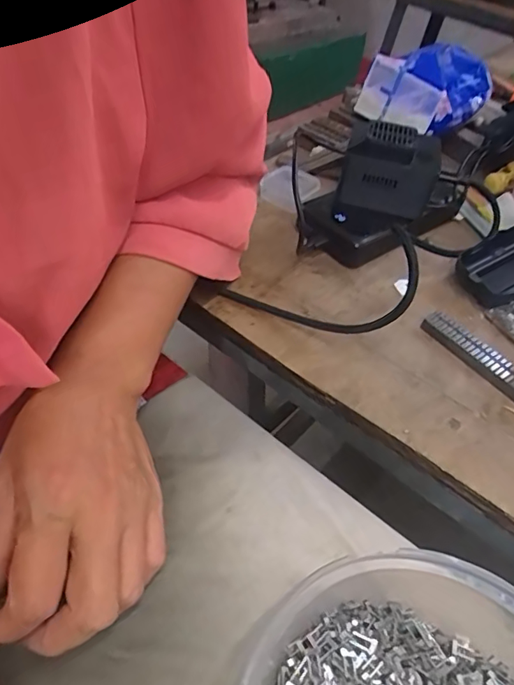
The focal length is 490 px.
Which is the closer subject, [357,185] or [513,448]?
[513,448]

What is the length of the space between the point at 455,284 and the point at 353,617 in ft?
0.92

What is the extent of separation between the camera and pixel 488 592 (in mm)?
199

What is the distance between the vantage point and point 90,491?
20.9 centimetres

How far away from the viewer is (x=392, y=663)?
194 millimetres

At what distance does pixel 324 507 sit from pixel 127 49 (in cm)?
25.7

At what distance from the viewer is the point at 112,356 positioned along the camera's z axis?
0.26m

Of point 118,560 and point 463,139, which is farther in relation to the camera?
point 463,139

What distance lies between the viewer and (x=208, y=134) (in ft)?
0.88

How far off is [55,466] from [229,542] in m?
0.11

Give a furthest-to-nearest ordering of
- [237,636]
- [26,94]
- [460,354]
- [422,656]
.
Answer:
1. [460,354]
2. [237,636]
3. [422,656]
4. [26,94]

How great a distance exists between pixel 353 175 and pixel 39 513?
333mm

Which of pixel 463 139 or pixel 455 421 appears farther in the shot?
pixel 463 139

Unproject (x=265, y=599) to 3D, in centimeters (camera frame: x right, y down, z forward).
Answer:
(0.4, 12.9, 24.7)

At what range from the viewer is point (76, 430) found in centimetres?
22.6

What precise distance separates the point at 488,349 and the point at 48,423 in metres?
0.28

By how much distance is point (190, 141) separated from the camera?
0.880 ft

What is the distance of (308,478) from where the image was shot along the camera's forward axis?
30.7cm

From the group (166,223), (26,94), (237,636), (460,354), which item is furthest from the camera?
(460,354)

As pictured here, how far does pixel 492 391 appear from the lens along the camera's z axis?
1.066 ft

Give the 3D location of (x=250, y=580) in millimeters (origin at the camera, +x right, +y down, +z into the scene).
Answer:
(-3, 122, 252)

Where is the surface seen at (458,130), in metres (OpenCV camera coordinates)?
(0.228, -0.239, 0.555)

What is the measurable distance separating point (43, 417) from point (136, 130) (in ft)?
0.47
